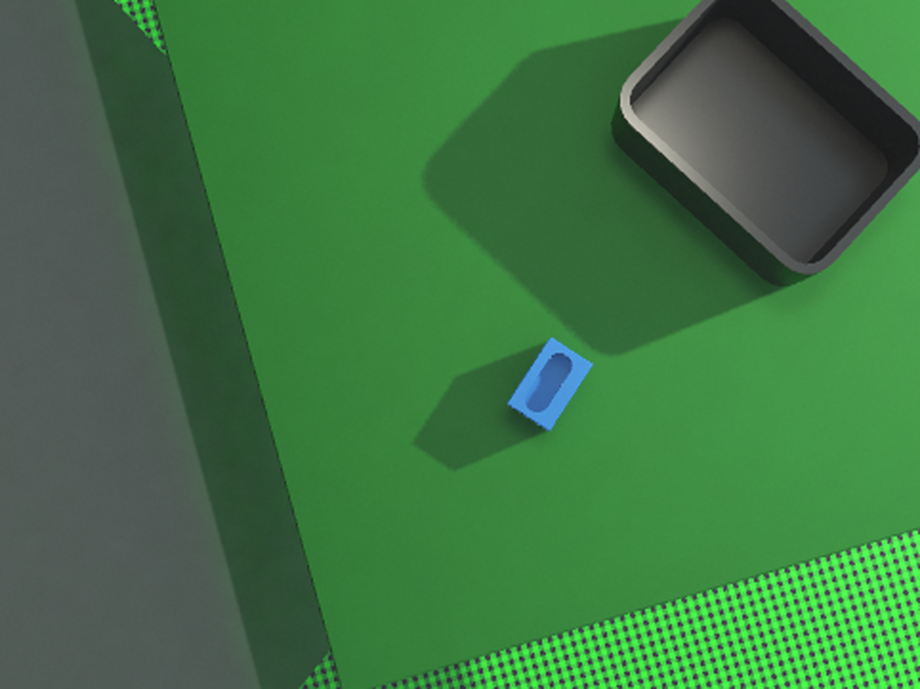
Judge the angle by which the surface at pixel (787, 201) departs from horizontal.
around 0°
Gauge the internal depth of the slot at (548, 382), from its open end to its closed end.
around 1.3 centimetres
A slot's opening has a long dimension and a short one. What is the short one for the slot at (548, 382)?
around 2.0 centimetres
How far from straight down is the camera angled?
around 5°
